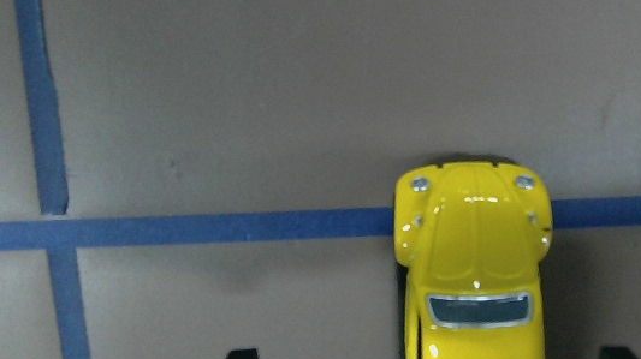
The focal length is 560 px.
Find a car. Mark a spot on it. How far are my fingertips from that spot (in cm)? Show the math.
Where the fingertips would meet: at (431, 355), depth ≈ 16.0 cm
Car: at (474, 220), depth ≈ 16.3 cm
Forward = object depth − fingertip depth = 16.3 − 16.0 = 0.3 cm
Right of the fingertips ≈ 1.3 cm
Down from the fingertips ≈ -3.9 cm
Distance = √(forward² + right² + down²) = √(0.3² + 1.3² + (-3.9)²) = 4.1 cm
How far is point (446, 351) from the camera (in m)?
0.16
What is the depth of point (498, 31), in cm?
18.0
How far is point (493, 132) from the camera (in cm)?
18.5
